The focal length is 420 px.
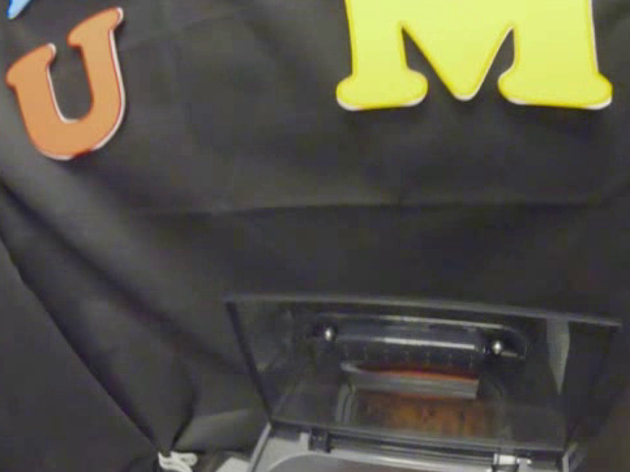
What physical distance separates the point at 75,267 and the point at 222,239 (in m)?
0.408

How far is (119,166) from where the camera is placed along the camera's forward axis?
0.691 meters

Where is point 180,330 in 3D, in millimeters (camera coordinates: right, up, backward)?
(-310, -228, -897)

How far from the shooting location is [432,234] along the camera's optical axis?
2.090 feet

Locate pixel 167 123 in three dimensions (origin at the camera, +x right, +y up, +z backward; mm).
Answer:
(-242, 219, -632)

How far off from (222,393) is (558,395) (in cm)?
92.3

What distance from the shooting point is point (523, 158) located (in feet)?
1.749

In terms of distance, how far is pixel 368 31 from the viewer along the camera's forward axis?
0.489 metres

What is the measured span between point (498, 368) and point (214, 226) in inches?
21.21

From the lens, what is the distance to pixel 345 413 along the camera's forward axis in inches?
16.72

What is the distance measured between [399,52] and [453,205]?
0.271 m

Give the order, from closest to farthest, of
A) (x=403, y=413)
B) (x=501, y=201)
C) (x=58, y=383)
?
(x=403, y=413)
(x=501, y=201)
(x=58, y=383)

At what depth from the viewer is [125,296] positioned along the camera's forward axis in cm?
86.5

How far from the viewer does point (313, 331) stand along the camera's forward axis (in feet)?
1.240

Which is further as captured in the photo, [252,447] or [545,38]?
[252,447]

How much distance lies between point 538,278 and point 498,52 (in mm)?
426

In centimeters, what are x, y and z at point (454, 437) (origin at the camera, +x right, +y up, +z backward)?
(14.7, -24.7, -38.6)

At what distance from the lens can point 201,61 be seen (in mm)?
565

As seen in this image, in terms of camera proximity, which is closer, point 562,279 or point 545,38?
point 545,38

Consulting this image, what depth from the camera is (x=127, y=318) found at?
909 mm

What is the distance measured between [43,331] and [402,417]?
2.765 ft

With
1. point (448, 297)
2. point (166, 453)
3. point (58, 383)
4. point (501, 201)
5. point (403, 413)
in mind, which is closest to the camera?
point (403, 413)

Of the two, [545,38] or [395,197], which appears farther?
[395,197]
